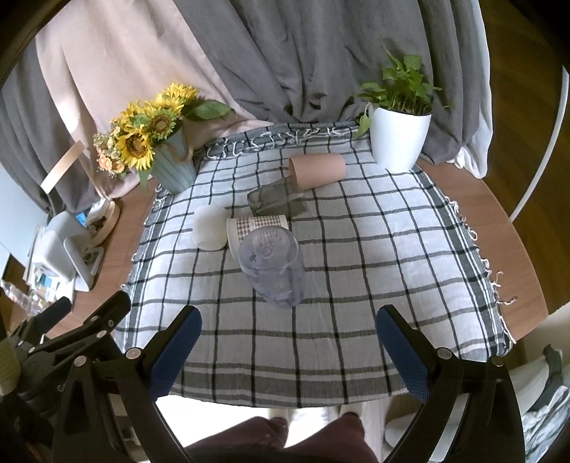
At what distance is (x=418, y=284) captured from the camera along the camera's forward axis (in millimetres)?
290

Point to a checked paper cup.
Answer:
[258,228]

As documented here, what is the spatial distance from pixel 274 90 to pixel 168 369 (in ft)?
1.85

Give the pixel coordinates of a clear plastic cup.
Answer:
[273, 265]

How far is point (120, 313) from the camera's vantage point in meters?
0.12

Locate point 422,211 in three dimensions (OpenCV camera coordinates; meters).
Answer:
(0.259, -0.064, 0.364)

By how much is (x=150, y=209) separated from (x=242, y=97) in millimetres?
407

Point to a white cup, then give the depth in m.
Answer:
[210,228], 0.351 m

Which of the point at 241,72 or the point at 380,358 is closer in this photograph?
the point at 380,358

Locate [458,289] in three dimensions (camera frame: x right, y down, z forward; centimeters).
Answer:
(27.2, 7.1, 26.8)

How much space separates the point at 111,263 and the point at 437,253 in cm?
72.5

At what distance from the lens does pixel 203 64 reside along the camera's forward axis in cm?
39.9

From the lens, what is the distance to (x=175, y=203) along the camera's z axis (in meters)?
0.50

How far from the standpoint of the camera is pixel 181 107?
1.153ft

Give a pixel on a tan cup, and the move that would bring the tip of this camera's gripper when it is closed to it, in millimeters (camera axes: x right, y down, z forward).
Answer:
(317, 171), offset (54, -175, 268)

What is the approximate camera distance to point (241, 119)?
553mm

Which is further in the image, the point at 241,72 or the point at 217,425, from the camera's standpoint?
the point at 217,425

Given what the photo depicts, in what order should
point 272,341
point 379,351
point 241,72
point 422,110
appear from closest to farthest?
point 379,351 → point 272,341 → point 422,110 → point 241,72

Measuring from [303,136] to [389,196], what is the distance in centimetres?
29.0

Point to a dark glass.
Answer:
(278, 199)

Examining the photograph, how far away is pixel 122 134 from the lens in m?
0.30

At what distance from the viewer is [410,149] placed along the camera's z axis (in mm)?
380
